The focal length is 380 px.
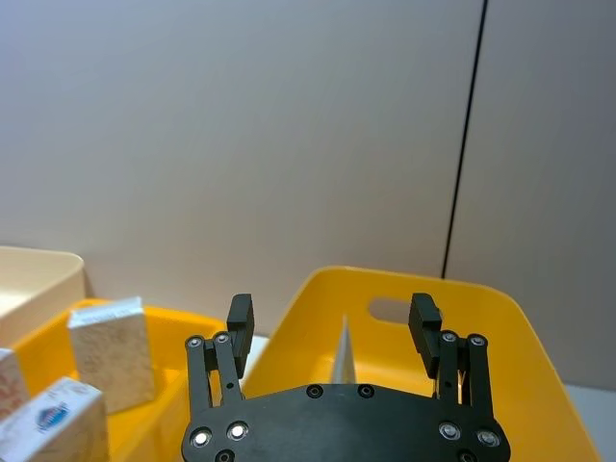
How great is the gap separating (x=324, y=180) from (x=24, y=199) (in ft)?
1.348

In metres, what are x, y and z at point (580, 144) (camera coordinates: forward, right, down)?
(0.340, 0.246, -0.078)

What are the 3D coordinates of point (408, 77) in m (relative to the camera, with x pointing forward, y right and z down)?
(0.354, 0.093, -0.144)

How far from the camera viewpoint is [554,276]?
38.5 centimetres

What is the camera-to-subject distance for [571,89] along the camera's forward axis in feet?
1.075

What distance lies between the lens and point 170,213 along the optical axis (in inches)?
18.05

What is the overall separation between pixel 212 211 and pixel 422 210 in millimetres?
237

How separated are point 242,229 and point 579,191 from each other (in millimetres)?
348

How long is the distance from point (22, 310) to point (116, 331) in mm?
147

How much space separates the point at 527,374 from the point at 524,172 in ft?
0.601

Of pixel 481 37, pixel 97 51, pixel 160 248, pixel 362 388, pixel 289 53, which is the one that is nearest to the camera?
pixel 362 388

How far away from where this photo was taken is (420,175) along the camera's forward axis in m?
0.382

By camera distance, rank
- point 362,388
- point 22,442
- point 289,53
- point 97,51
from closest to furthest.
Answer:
point 362,388 < point 22,442 < point 289,53 < point 97,51

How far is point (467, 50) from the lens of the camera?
336 millimetres

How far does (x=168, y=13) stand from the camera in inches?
14.98

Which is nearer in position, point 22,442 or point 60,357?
point 22,442

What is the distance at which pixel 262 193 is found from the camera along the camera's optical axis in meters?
0.424

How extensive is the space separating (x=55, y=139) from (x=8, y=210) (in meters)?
0.146

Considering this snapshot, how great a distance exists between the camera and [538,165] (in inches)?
13.92

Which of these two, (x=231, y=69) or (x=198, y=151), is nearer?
(x=231, y=69)

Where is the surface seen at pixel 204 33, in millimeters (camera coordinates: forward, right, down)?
(379, -106, -200)

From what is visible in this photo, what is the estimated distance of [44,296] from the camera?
0.427m

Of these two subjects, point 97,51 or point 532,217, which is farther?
point 97,51
